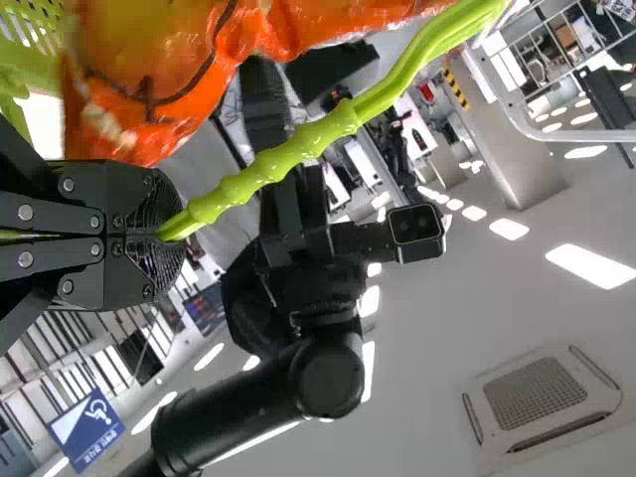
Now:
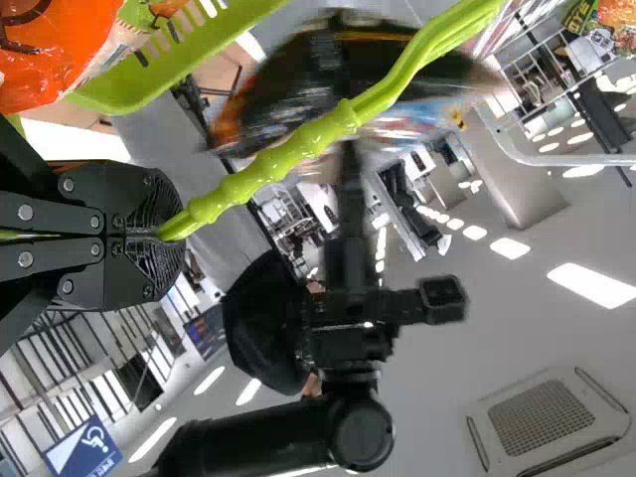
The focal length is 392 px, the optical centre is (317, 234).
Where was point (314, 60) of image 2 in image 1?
moved
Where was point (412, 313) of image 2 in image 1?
moved
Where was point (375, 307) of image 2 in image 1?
moved
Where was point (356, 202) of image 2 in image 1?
moved
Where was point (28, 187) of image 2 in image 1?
on the gripper
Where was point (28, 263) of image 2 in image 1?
on the gripper
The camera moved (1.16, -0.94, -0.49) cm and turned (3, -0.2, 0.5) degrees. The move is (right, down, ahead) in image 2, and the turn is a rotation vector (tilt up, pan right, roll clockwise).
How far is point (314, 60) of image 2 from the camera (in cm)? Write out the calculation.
In image 1: it moved, so can't triangulate
Depth by eye ≈ 28.0 cm
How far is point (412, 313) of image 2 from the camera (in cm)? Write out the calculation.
In image 1: it moved, so can't triangulate
Depth by eye ≈ 36.8 cm
